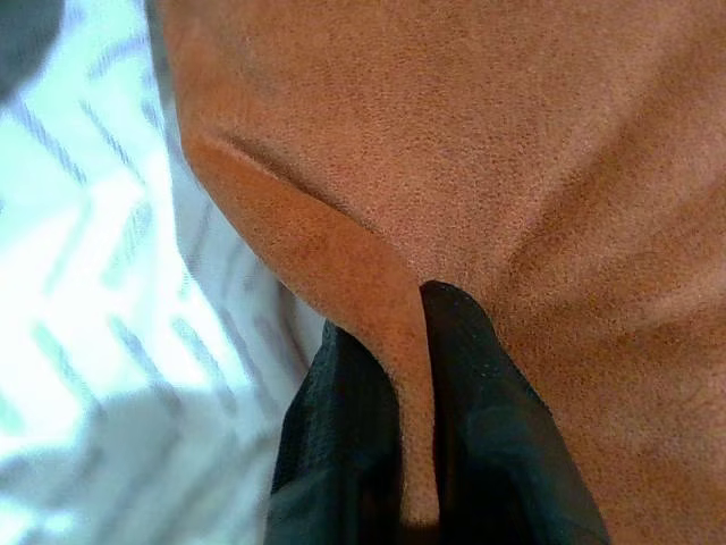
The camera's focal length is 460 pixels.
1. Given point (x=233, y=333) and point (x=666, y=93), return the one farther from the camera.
point (x=233, y=333)
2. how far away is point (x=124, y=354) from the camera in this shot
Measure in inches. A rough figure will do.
5 in
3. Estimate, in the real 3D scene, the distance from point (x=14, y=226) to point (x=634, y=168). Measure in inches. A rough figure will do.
6 in
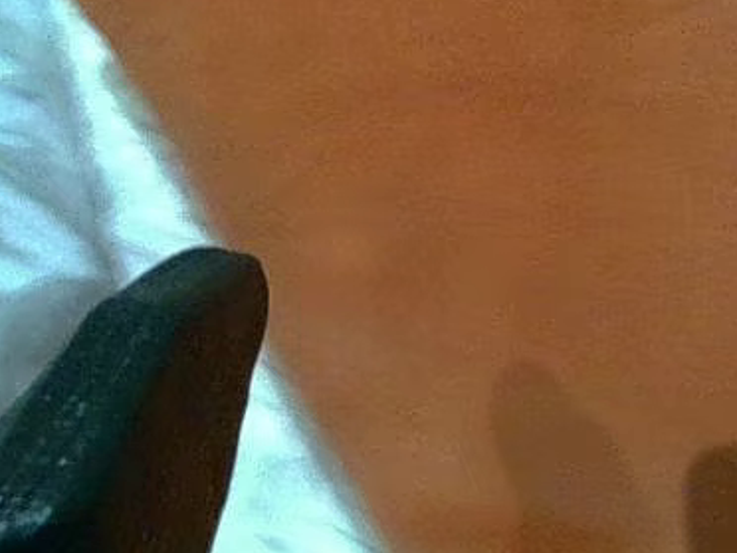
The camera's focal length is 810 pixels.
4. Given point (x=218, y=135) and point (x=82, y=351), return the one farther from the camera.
point (x=218, y=135)
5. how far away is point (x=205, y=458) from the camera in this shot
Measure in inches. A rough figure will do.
3 in
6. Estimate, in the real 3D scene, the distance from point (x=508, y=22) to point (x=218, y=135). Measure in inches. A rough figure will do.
4 in
